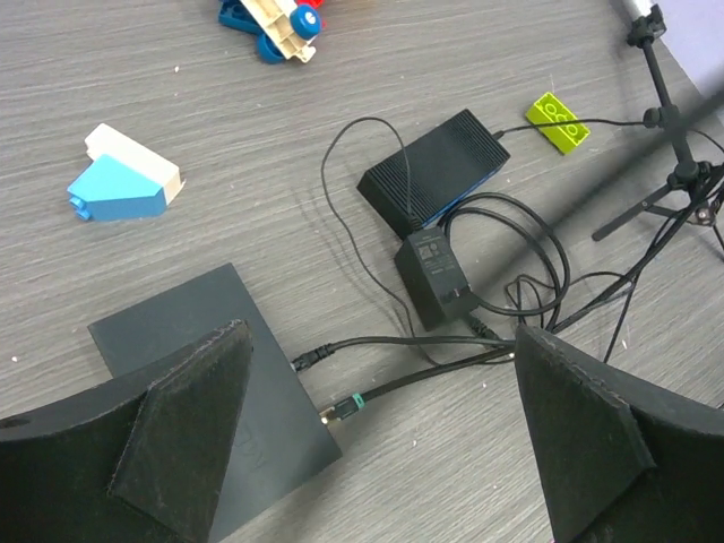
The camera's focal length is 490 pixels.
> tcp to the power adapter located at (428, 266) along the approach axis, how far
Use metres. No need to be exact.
0.16 metres
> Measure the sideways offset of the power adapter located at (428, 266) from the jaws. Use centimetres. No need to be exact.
right 3 centimetres
